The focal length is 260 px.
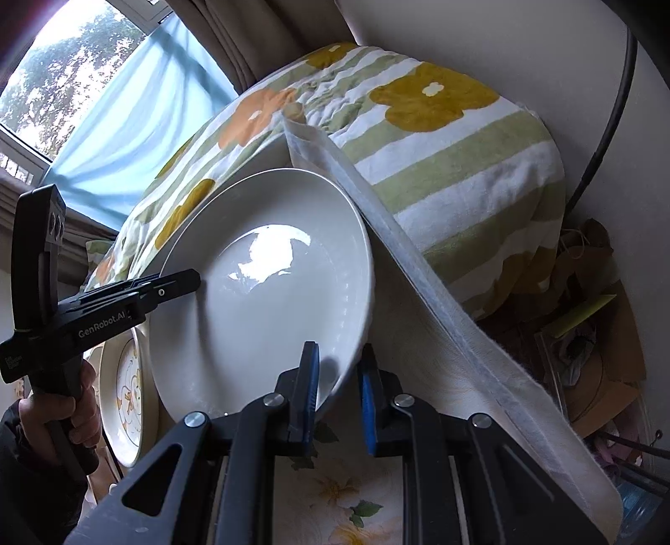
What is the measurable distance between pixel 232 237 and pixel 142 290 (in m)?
0.081

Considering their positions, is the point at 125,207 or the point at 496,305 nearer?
the point at 496,305

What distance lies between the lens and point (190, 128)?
36.97 inches

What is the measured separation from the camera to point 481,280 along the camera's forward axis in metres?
0.396

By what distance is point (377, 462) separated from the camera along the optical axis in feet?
0.354

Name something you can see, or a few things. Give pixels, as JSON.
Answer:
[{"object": "flower-patterned plate", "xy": [126, 398]}, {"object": "white cloth", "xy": [419, 294]}, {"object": "black cable", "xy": [615, 120]}]

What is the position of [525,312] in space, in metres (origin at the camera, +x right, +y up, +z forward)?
(0.543, -0.074, 0.586)

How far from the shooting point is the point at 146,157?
3.017 feet

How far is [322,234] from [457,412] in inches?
4.85

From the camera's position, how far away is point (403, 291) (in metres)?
0.131

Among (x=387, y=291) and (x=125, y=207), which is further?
(x=125, y=207)

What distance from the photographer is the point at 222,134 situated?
26.29 inches

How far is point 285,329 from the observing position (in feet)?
0.495

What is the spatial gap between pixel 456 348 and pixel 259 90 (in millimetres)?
943

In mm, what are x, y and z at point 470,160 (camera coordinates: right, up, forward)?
(213, 197, 328)

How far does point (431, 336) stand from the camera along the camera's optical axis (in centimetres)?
11.9

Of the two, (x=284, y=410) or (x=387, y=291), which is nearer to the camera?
(x=284, y=410)

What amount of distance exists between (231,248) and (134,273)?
2.511ft
